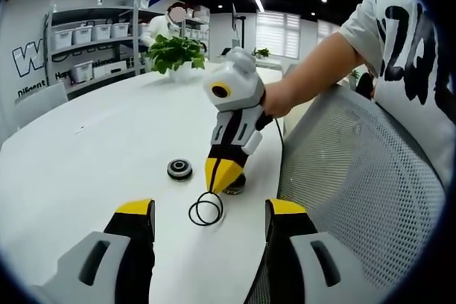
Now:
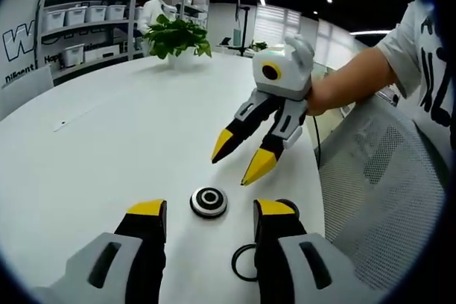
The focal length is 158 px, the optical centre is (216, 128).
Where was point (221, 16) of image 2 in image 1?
[223, 26]
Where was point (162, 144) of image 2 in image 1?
[156, 138]
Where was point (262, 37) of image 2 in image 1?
[264, 44]
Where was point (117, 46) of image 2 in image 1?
[124, 62]
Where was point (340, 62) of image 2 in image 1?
hidden
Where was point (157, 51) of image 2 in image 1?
[158, 67]
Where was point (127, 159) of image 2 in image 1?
[131, 147]
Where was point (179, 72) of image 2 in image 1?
[179, 84]
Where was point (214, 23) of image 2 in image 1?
[217, 34]
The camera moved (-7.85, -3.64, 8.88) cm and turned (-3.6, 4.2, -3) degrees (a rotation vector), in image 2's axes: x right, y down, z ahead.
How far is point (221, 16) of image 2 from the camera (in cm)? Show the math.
Match in image 1: (223, 26)
Lens distortion: too large to triangulate
Depth by eye: about 435.5 cm
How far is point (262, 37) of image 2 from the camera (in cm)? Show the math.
Match in image 1: (264, 44)
Lens distortion: too large to triangulate
Depth by eye: about 460.0 cm
